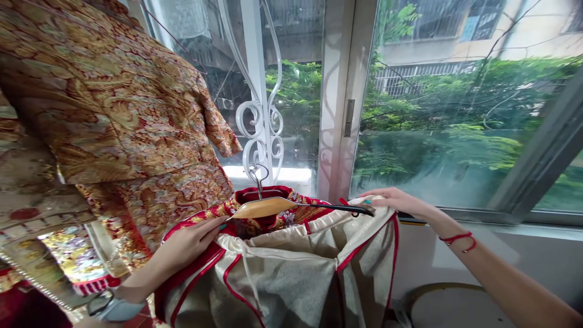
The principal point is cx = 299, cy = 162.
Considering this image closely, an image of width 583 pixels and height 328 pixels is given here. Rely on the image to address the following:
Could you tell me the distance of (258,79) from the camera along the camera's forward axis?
0.30 m

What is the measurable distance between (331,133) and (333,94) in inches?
7.41

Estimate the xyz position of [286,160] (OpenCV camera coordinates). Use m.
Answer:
(-0.066, -0.015, 0.724)

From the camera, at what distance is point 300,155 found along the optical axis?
27.07 inches

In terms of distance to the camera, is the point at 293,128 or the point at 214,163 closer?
the point at 214,163

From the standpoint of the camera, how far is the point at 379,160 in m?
2.39

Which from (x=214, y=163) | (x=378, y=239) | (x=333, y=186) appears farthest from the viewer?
(x=333, y=186)

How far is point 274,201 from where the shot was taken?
294mm

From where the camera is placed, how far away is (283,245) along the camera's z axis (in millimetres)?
323

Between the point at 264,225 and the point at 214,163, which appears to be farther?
the point at 214,163

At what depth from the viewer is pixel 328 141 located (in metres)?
0.62

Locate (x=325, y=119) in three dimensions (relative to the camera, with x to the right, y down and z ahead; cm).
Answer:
(10.4, -22.9, 59.2)

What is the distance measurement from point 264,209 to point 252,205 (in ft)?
0.09

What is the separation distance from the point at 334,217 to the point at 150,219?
508 millimetres

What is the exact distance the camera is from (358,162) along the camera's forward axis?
7.857 ft

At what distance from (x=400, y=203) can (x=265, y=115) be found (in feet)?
1.23

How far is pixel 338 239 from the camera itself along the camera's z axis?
38.4 cm

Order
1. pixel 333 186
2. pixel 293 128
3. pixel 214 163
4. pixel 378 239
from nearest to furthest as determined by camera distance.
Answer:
pixel 378 239 → pixel 214 163 → pixel 333 186 → pixel 293 128

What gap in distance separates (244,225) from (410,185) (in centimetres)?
74.5

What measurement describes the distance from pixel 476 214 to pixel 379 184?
449mm

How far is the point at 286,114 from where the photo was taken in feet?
11.15

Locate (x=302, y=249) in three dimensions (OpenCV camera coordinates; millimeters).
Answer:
(6, 266, 335)
